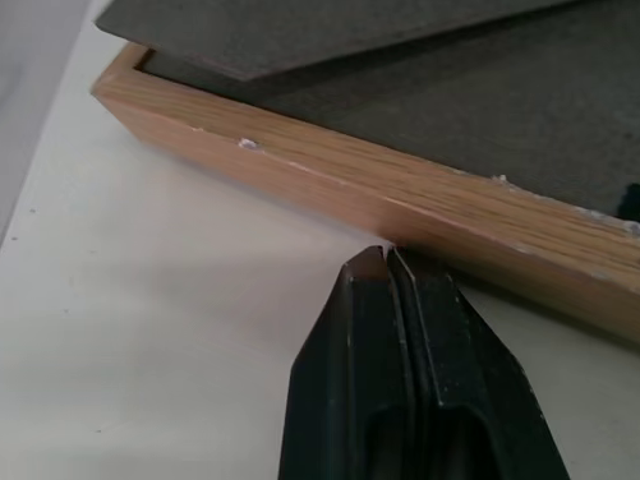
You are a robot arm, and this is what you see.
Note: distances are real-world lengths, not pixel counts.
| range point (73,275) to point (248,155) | 60 mm |
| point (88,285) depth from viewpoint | 123 mm |
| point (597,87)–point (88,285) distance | 115 mm |
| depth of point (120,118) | 125 mm |
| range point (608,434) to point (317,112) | 76 mm |
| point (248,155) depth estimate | 97 mm |
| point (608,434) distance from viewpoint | 80 mm |
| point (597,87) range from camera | 80 mm |
